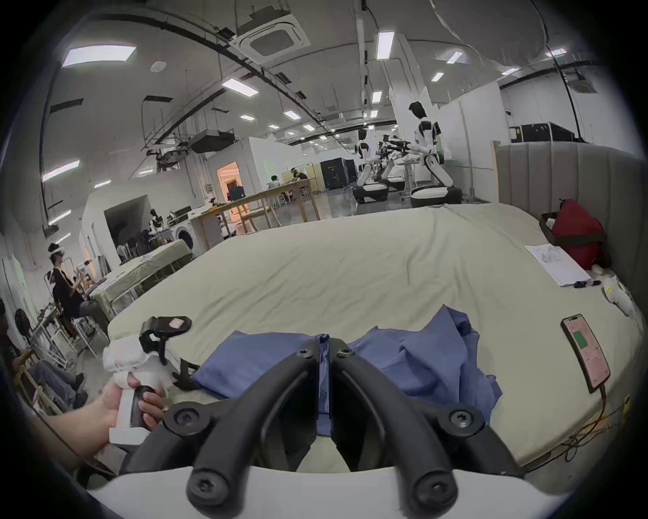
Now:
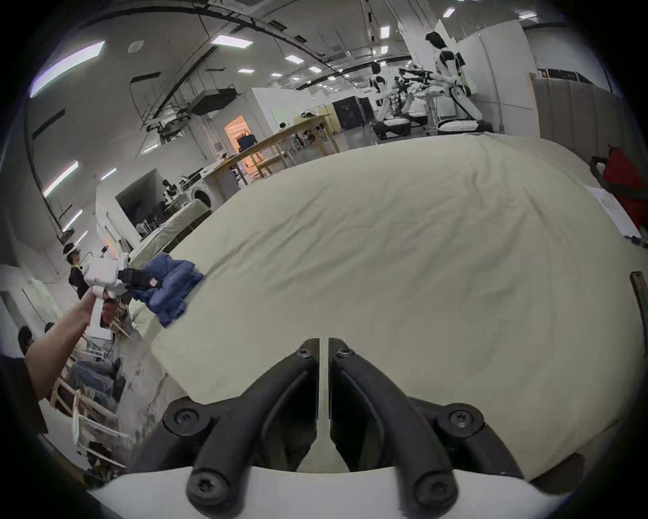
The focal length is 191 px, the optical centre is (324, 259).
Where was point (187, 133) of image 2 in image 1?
[182, 167]
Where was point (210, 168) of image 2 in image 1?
[198, 211]
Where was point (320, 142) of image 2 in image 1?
[301, 202]
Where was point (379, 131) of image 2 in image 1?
[358, 195]
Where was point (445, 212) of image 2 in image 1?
[375, 290]
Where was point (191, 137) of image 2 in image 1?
[185, 173]
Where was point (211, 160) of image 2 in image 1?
[199, 201]
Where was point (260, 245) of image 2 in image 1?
[235, 302]
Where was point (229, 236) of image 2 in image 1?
[209, 288]
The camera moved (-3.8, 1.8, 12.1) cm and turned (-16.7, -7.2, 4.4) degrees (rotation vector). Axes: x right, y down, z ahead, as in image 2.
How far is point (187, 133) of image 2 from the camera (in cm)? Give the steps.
In image 1: (182, 167)
Lens distortion: too large to triangulate
Estimated depth ≈ 526.3 cm
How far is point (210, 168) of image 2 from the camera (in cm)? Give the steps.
In image 1: (198, 211)
Lens distortion: too large to triangulate
Estimated depth ≈ 220.3 cm
